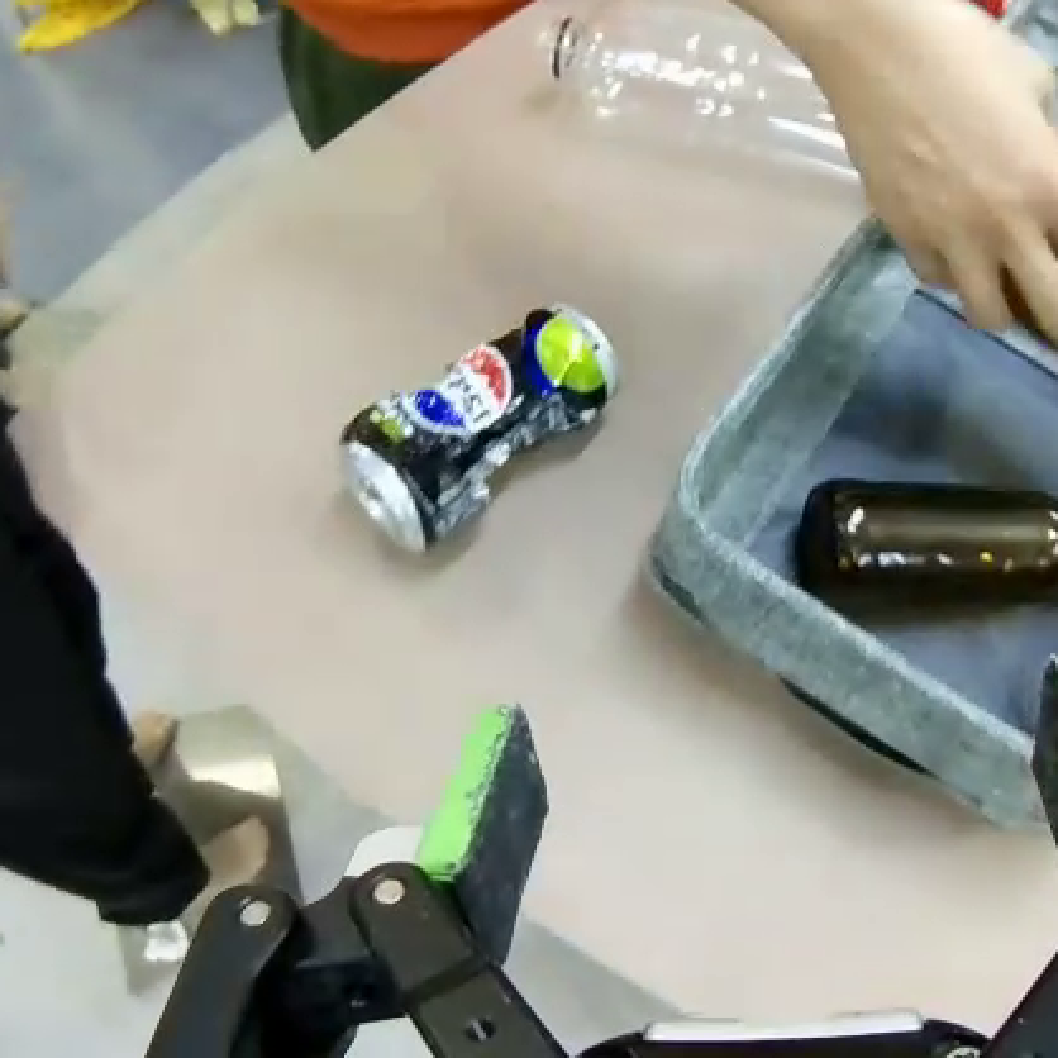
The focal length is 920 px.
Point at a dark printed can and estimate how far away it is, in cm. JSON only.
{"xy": [479, 423], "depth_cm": 39.5}
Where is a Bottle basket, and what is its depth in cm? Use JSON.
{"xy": [765, 451], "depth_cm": 43.1}
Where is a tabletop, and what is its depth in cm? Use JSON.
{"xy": [646, 272], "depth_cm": 50.2}
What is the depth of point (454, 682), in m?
0.375
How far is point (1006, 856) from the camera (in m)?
0.350
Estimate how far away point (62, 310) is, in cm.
161.5
